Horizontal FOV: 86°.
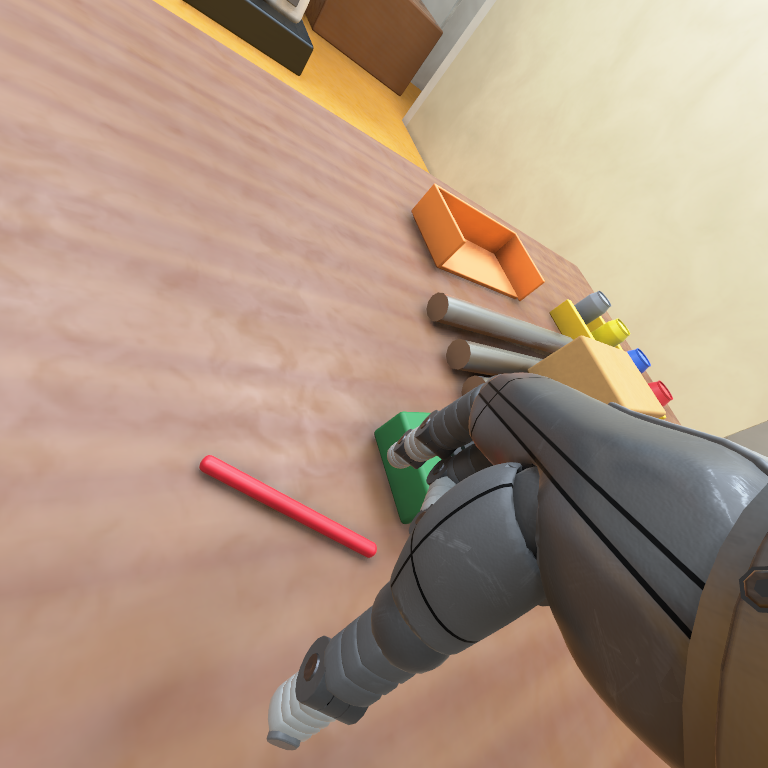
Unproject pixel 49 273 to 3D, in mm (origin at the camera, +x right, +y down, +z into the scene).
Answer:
(-202, -67, 249)

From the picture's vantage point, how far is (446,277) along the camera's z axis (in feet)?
2.015

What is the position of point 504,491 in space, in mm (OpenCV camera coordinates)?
(22, 19, 74)

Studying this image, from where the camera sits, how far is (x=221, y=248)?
13.82 inches

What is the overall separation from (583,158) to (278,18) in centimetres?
222.1

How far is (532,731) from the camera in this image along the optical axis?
29.4 centimetres

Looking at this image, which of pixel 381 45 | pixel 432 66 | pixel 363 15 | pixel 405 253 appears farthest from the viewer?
pixel 432 66

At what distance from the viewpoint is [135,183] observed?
0.329 m

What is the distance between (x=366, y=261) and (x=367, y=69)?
4.842 metres

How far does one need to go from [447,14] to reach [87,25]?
600.1 centimetres

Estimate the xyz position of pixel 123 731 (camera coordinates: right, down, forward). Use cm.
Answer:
(-10.7, 14.3, 17.0)

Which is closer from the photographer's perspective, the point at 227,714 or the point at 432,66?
the point at 227,714

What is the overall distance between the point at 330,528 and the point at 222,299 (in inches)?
7.57

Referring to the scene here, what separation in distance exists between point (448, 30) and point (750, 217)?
457.5cm

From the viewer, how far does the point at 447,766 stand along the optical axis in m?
0.244

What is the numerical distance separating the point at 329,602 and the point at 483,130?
12.812 ft

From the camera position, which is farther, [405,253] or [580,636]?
[405,253]

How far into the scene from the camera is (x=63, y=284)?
0.250m

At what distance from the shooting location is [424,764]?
0.236 m

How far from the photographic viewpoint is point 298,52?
2.877 m

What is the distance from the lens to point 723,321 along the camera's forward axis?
211.7cm

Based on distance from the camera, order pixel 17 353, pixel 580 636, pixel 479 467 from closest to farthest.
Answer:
pixel 580 636 → pixel 479 467 → pixel 17 353

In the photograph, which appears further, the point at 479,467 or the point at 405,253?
the point at 405,253
